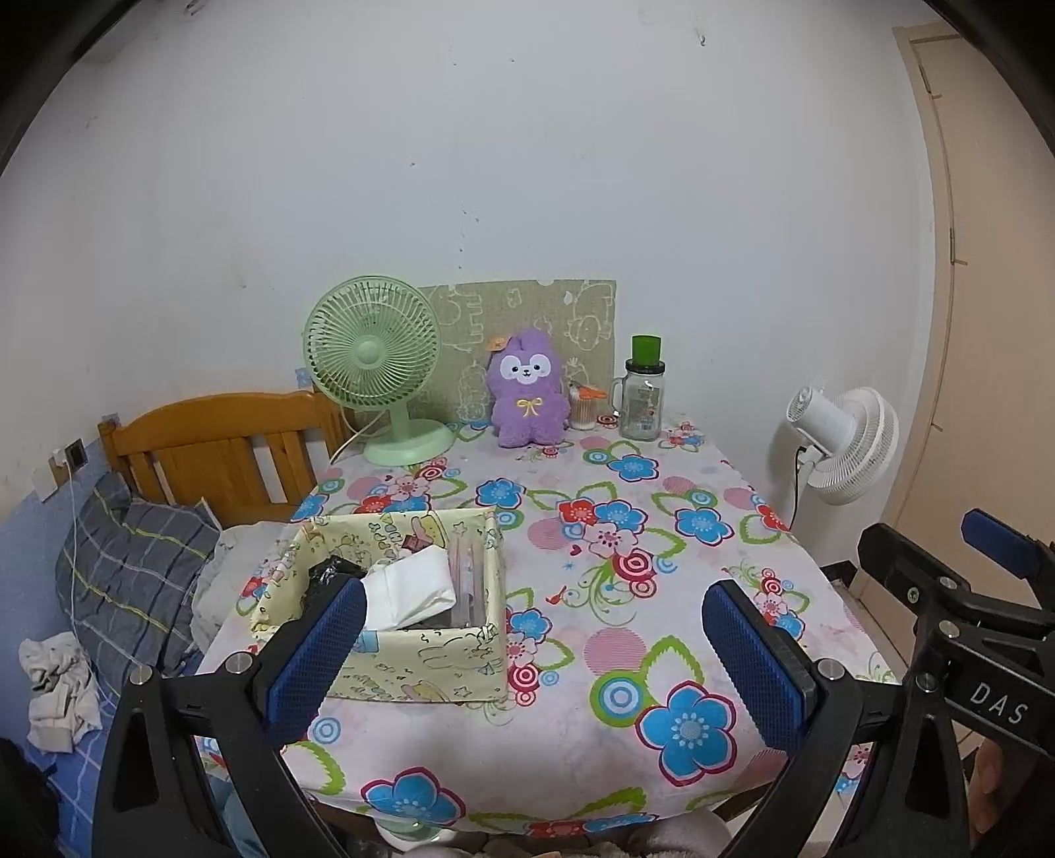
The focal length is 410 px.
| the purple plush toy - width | 125 mm. |
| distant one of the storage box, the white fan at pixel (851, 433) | The white fan. |
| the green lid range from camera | 665 mm. |
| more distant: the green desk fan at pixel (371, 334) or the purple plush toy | The purple plush toy. |
